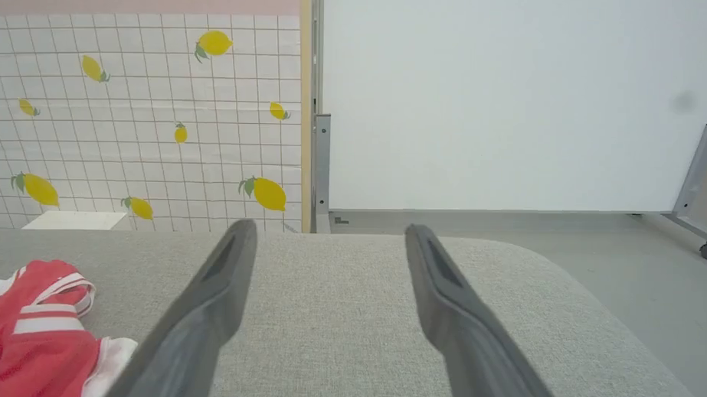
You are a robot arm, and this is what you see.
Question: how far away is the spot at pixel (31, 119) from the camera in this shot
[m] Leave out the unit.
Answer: 0.821

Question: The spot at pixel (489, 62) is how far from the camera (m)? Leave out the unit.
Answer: 1.034

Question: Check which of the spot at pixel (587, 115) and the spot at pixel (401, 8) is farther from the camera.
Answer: spot at pixel (587, 115)

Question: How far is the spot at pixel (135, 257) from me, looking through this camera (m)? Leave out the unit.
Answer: 0.383

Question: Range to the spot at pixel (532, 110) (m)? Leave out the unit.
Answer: 1.099

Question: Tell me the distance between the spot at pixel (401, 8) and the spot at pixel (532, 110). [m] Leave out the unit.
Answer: 0.464

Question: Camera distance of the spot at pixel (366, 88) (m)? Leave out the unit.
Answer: 1.033

